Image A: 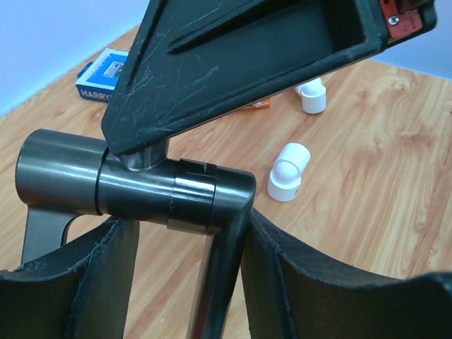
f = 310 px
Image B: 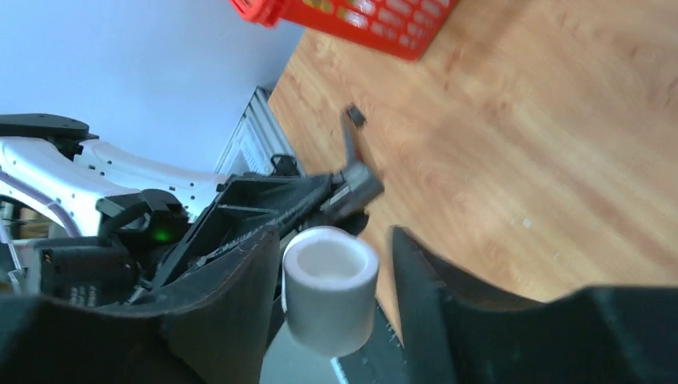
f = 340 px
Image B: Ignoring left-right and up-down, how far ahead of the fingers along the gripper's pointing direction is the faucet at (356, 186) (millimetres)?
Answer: Roughly 43 millimeters.
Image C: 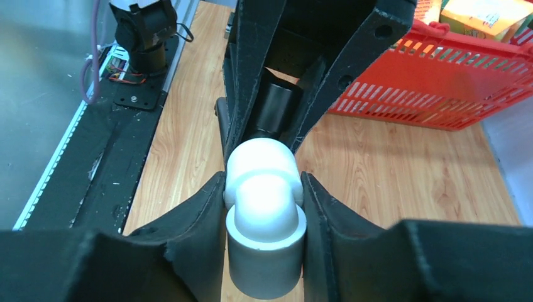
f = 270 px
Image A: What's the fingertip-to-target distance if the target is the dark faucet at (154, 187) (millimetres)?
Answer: Roughly 40 millimeters.
